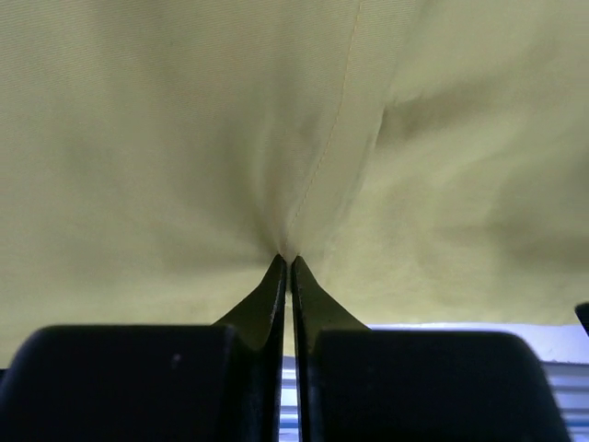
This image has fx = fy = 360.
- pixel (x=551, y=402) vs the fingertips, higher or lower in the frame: lower
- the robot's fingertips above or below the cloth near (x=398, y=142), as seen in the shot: below
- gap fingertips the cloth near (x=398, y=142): 2.6 in
